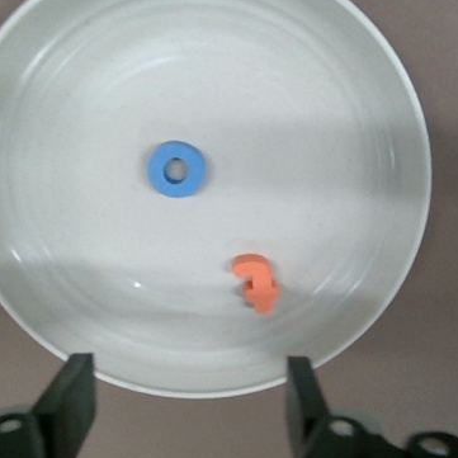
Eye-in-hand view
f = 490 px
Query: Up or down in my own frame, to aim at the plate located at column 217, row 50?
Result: In the picture, up.
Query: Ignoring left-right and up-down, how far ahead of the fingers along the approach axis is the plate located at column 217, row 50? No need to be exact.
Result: About 5 centimetres, forward only.
